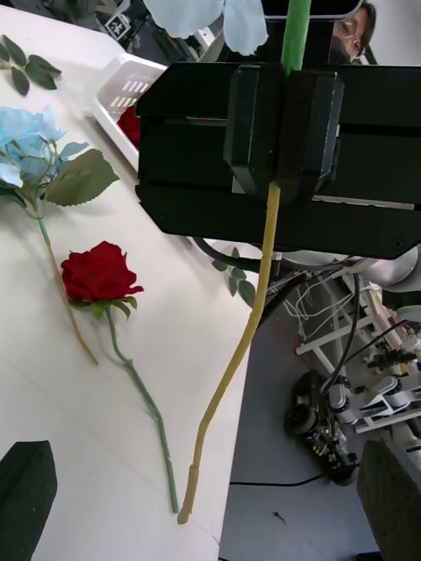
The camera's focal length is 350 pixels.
Looking at the surface at (x=390, y=499) and the surface at (x=218, y=351), the one further back is the surface at (x=218, y=351).
Measured from the camera, the closer of the surface at (x=208, y=280) and the surface at (x=59, y=199) is the surface at (x=59, y=199).
The distance between the camera and the surface at (x=141, y=253) comes out to 53.5 cm.
The surface at (x=257, y=341) sits 246.4 cm from the camera.
The distance between the camera and the surface at (x=56, y=373) comes out to 32.7 cm.
Between the surface at (x=59, y=199) and the surface at (x=390, y=499), the distance is 43.8 cm.
